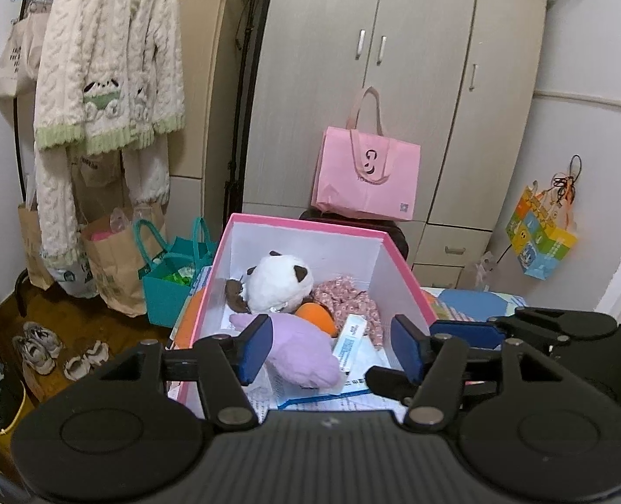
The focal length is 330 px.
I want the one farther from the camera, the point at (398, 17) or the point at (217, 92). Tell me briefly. The point at (217, 92), I'd say.
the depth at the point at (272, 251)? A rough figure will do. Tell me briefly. Estimated at 16 in.
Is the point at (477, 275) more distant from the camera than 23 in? Yes.
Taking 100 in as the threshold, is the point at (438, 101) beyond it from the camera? No.
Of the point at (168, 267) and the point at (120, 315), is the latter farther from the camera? Yes.
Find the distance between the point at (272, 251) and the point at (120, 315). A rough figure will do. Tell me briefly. About 44 in, straight-line.
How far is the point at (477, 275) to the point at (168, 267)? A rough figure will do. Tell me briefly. Approximately 48 in.
